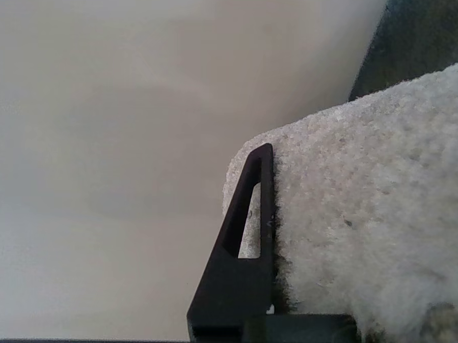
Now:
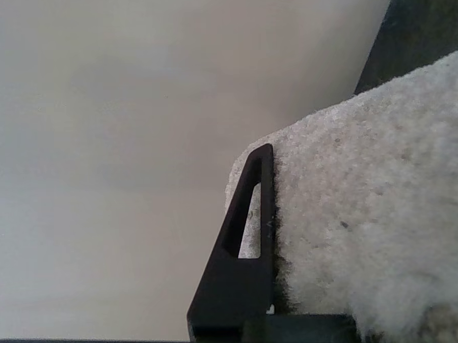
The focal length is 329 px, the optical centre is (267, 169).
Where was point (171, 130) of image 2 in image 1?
[161, 161]
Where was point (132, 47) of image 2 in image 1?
[124, 88]
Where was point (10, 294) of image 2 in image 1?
out of view
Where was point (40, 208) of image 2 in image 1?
[32, 233]
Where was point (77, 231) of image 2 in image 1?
[68, 254]
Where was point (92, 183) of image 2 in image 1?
[83, 211]
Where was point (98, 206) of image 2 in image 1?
[89, 232]
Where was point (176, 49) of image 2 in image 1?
[166, 89]
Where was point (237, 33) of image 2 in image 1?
[224, 75]
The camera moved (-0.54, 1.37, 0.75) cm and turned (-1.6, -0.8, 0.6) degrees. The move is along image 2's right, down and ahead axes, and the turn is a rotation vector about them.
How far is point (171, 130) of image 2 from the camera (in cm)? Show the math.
Match in image 1: (161, 161)
Lens distortion: small
Without the rotation = (161, 161) rotated by (1.6, 0.8, -0.6) degrees = (166, 153)
Shift in y = 153 - 130 = 23 px
Pixels from centre = 153 - 169 = -16 px
Depth = (focal length * move down - pixels from centre * move ahead) / shift = (329 * 1.37 - (-16) * 0.75) / 23 = (450.73 - (-12)) / 23 = 462.73 / 23 = 20.1 cm
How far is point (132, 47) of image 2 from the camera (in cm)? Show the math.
Match in image 1: (124, 88)
Lens distortion: small
Without the rotation = (124, 88) rotated by (1.6, 0.8, -0.6) degrees = (128, 80)
Shift in y = 80 - 47 = 33 px
Pixels from centre = 80 - 169 = -89 px
Depth = (focal length * move down - pixels from centre * move ahead) / shift = (329 * 1.37 - (-89) * 0.75) / 33 = (450.73 - (-66.75)) / 33 = 517.48 / 33 = 15.7 cm
